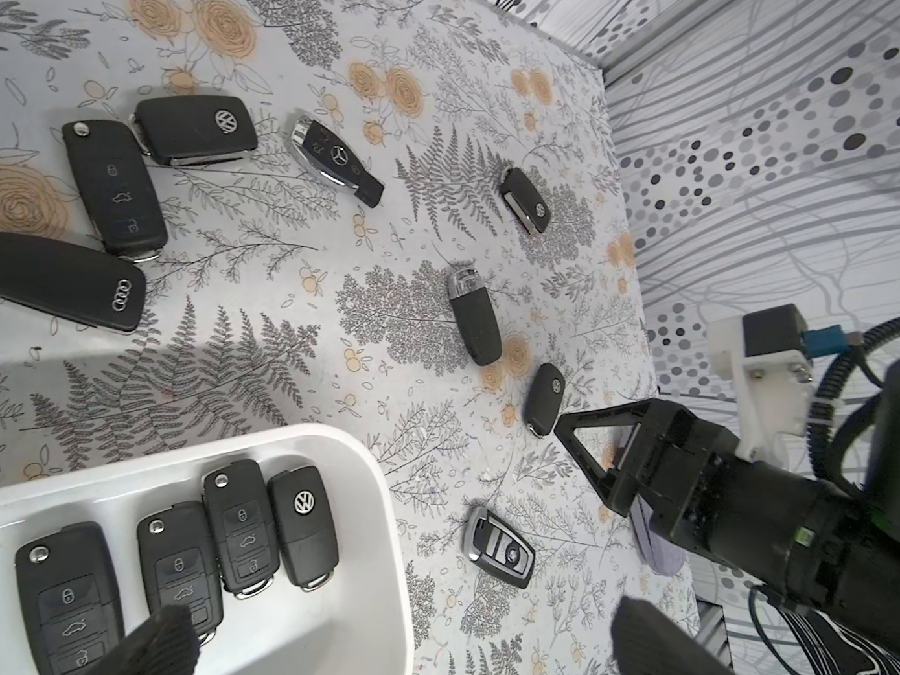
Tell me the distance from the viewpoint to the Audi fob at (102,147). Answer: Around 22.6 cm.
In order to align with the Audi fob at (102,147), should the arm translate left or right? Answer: Left.
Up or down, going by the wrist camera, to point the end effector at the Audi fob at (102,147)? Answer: Up.
